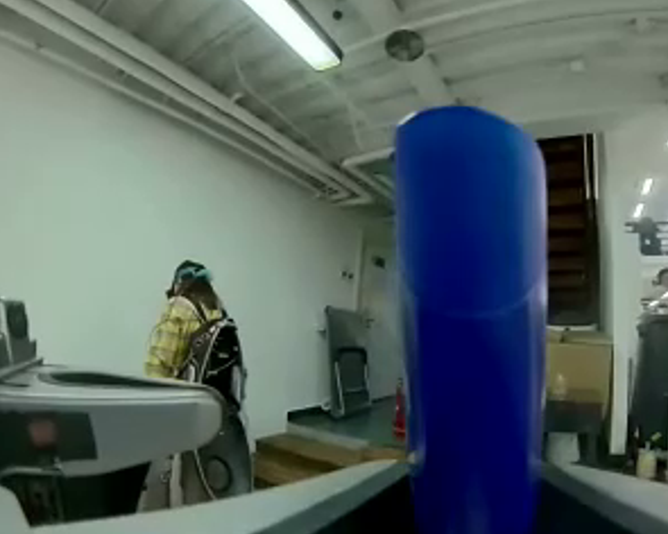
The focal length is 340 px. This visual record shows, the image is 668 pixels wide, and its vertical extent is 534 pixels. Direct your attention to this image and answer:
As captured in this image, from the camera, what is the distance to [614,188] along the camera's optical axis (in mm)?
1719

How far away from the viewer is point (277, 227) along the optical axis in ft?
10.99

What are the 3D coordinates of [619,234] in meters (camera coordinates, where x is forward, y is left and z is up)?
(1.651, -1.760, 0.262)

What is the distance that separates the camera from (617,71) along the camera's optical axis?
1.53 meters

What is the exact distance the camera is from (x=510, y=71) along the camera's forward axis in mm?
1897

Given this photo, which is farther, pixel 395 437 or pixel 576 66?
pixel 395 437

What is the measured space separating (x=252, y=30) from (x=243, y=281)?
185.9 centimetres

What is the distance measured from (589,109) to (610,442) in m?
2.20

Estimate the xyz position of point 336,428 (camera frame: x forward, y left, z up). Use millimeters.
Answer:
(2801, 46, -1350)

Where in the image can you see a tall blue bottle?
[472, 408]

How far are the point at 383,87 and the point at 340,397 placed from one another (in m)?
2.61

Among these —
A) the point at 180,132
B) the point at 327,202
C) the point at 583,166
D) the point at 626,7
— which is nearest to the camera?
the point at 626,7

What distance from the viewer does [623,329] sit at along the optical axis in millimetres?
1513

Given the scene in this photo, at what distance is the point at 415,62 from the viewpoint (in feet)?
6.42

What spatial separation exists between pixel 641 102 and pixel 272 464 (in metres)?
3.69

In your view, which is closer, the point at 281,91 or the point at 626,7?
the point at 626,7

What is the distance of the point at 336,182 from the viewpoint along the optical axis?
3.29 metres

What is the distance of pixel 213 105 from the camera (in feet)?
8.27
